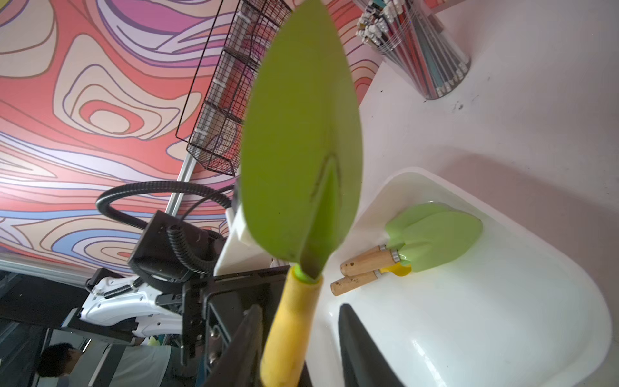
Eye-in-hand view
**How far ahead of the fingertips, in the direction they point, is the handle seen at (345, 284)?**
20.2 centimeters

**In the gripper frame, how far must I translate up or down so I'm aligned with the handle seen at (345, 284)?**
Down: 20.4 centimeters

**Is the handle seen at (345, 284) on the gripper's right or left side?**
Right

